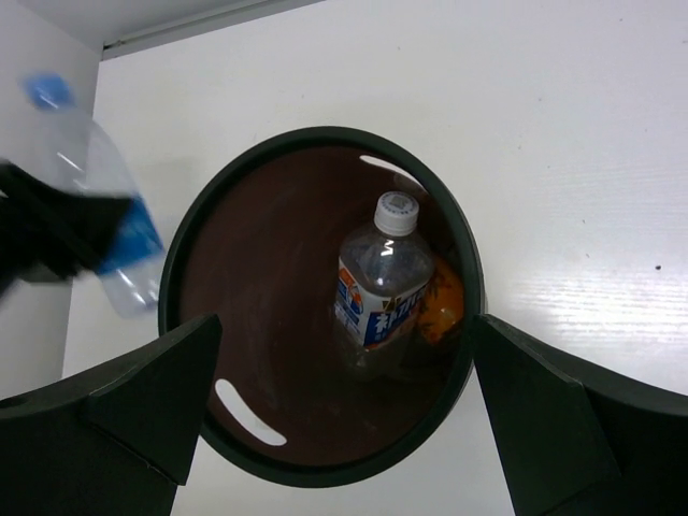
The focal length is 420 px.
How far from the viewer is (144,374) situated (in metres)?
0.10

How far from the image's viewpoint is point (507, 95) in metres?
0.44

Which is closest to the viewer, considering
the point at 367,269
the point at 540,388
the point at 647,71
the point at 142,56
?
the point at 540,388

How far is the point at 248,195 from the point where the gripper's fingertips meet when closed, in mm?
159

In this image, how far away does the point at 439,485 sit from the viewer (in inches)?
16.45

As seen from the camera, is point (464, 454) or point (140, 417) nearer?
point (140, 417)

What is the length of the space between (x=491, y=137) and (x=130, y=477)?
44.0cm

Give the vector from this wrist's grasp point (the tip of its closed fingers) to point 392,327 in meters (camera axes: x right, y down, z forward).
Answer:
(0.036, 0.030, 0.192)

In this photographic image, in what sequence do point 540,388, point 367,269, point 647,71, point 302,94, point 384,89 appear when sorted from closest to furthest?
point 540,388 → point 367,269 → point 647,71 → point 384,89 → point 302,94

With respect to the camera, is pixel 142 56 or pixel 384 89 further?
pixel 142 56

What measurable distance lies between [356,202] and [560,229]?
21.4 centimetres

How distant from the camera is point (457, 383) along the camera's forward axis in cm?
19.6

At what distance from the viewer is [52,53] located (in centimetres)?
74.0

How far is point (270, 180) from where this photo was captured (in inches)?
10.73

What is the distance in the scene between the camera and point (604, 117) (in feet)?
1.32

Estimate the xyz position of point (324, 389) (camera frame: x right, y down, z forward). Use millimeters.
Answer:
(-23, 106, 354)

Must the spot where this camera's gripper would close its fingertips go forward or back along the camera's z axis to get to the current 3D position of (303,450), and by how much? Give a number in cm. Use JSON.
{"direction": "forward", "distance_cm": 9.6}

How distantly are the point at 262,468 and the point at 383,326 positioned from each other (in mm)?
144

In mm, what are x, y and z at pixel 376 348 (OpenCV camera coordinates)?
(21, 73, 360)

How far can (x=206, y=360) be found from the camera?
0.14m

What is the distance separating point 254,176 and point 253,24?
0.44 metres

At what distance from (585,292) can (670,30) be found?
0.843 ft

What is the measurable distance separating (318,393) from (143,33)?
0.69 m

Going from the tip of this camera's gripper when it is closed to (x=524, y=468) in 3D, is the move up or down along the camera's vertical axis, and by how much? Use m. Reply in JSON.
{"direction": "down", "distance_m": 0.031}

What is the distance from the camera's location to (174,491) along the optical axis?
113mm

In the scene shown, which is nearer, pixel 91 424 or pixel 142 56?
pixel 91 424

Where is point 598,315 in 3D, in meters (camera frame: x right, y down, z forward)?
(0.225, 0.048, 0.384)
